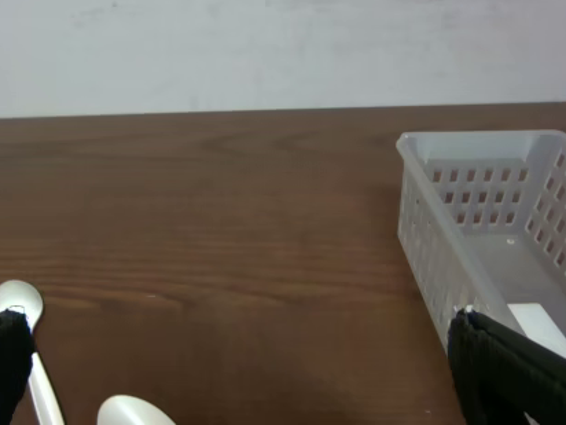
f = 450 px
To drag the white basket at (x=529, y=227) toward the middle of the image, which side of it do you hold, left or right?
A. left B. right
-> A
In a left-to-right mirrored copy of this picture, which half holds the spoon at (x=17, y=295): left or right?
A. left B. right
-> B
